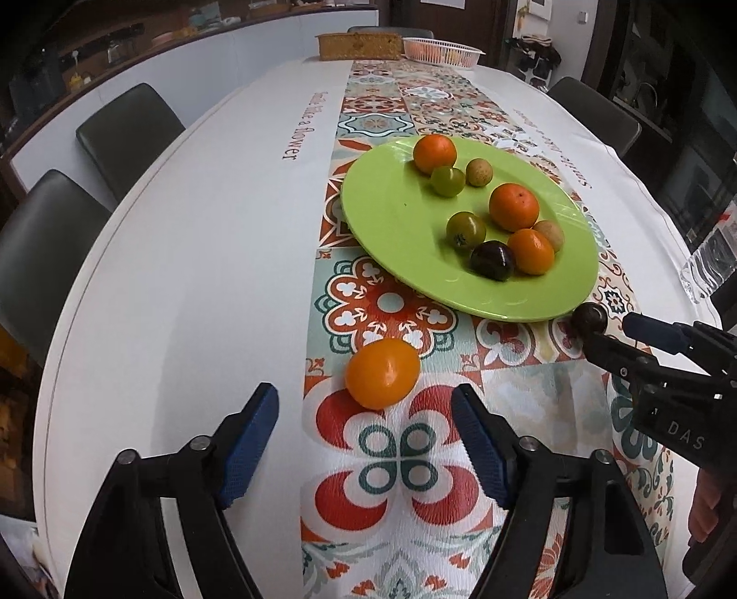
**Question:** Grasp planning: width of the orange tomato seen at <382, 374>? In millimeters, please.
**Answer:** My estimate is 38 mm.

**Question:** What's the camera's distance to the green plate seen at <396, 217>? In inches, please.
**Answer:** Close to 7.9 in.

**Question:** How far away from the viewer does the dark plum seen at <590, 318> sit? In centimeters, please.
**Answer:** Roughly 14.7 cm.

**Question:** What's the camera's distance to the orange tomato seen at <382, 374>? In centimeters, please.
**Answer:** About 12.7 cm.

